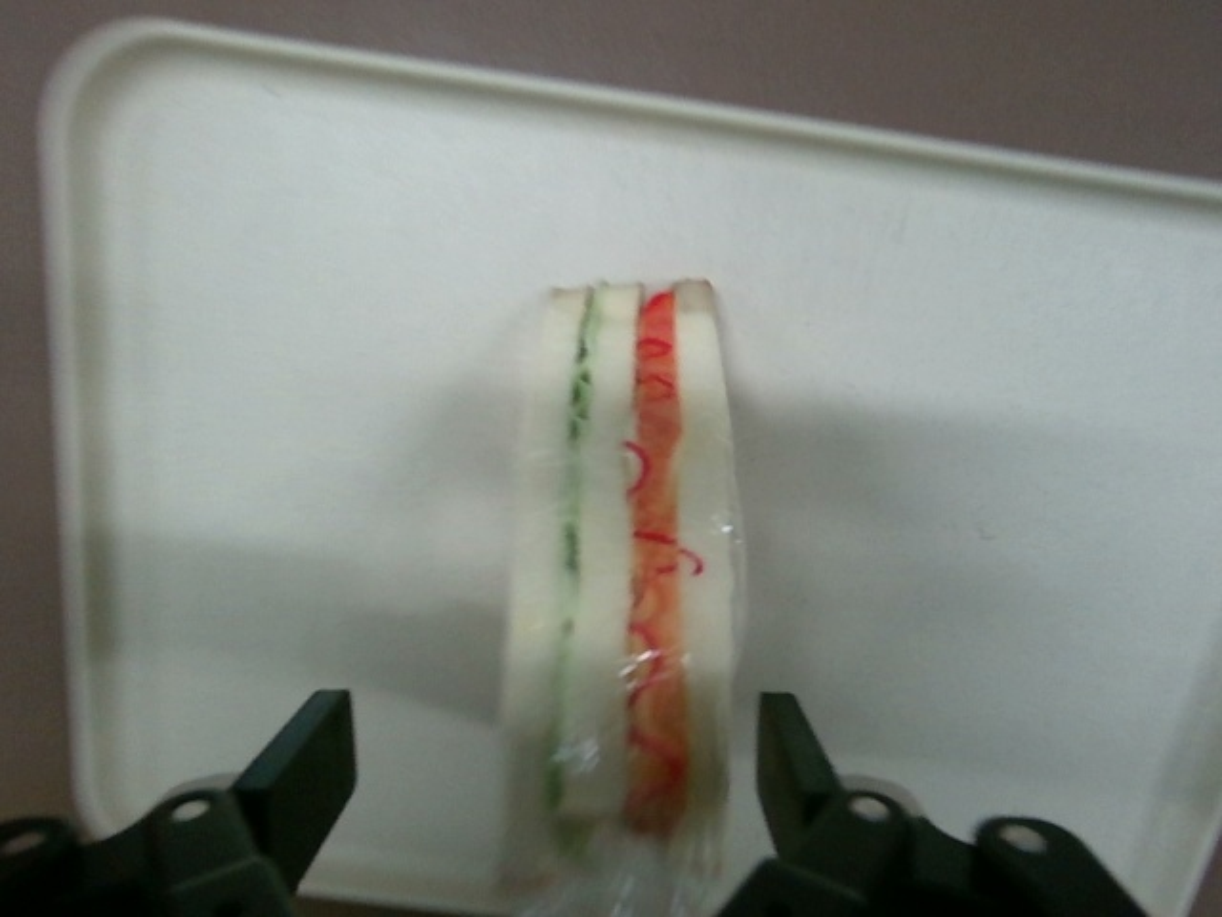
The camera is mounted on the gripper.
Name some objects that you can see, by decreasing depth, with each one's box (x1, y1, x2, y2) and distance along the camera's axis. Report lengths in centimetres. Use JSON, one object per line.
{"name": "white tray", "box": [44, 21, 1222, 915], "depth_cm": 21.8}
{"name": "wrapped sandwich", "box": [502, 281, 741, 885], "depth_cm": 14.8}

